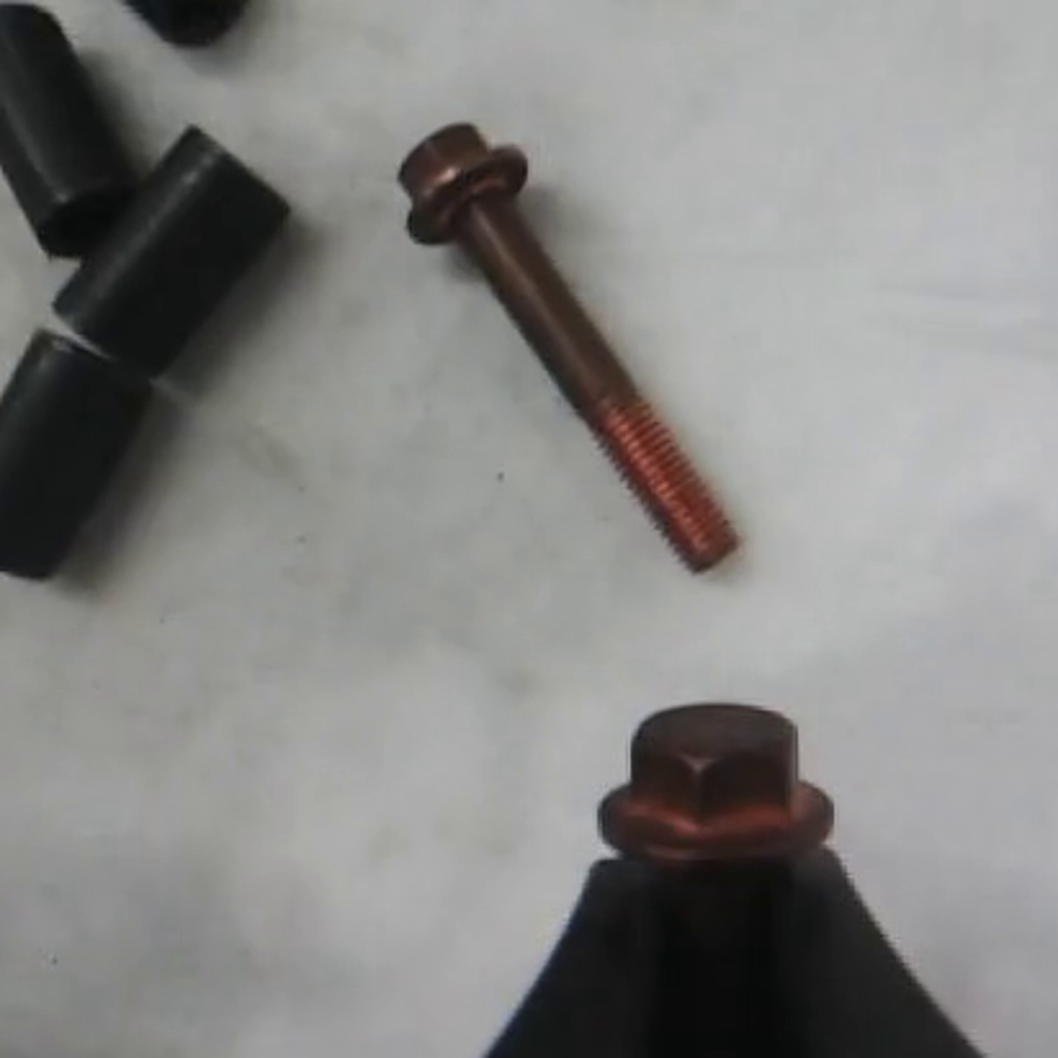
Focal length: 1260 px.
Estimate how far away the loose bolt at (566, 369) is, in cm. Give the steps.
Physical size ~ 6.3 cm
Edge pixels: (433, 134), (659, 532)
Apparent size = sqrt((659 - 433)**2 + (532 - 134)**2) = 458 px
Depth = focal length * physical size / apparent size = 1260 * 6.3 / 458 = 17.3 cm
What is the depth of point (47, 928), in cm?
19.1
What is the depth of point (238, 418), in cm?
19.2
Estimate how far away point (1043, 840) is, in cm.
17.8
